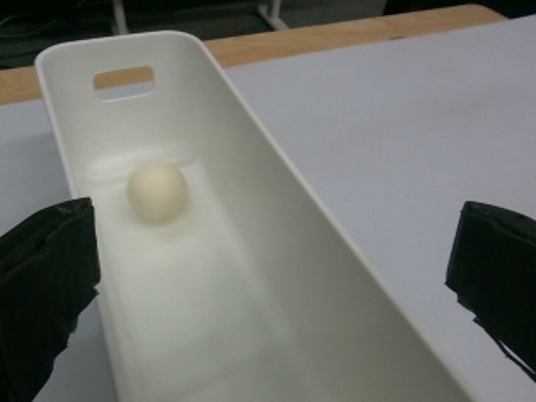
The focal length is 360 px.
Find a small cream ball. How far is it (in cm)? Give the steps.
Pixel: (156, 190)
Opposite edges: (131, 206), (185, 179)
Size in pixels = √((185 - 131)² + (206 - 179)²) = 60 px
Real size ≈ 4.0 cm
Distance from the camera = focal length × real size / size in pixels = 360 × 4.0 / 60 = 24.0 cm
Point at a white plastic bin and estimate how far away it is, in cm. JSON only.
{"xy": [250, 314], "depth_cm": 21.6}
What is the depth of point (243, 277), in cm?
23.1
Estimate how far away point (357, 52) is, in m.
0.438
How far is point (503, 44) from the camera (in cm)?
49.1
